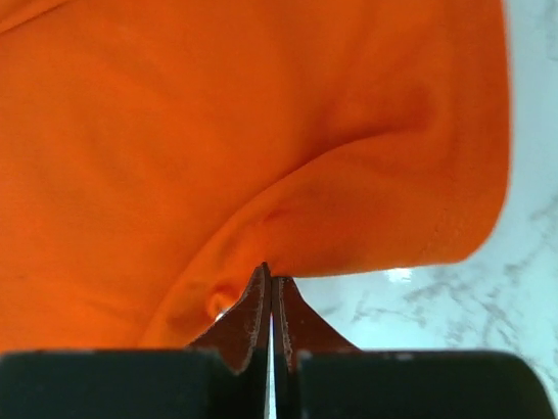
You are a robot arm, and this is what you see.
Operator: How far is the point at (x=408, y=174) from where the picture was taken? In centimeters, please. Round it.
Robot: The point at (x=408, y=174) sits about 16 cm away.
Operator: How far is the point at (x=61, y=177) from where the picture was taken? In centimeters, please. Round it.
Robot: The point at (x=61, y=177) sits about 17 cm away.
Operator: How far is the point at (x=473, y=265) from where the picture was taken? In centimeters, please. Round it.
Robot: The point at (x=473, y=265) sits about 17 cm away.
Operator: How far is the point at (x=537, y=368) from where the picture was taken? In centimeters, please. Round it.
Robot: The point at (x=537, y=368) sits about 17 cm away.
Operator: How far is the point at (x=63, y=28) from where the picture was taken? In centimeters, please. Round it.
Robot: The point at (x=63, y=28) sits about 16 cm away.
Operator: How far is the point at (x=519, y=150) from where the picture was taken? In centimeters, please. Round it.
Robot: The point at (x=519, y=150) sits about 16 cm away.
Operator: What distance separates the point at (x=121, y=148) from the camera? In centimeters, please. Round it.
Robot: It's roughly 16 cm from the lens.
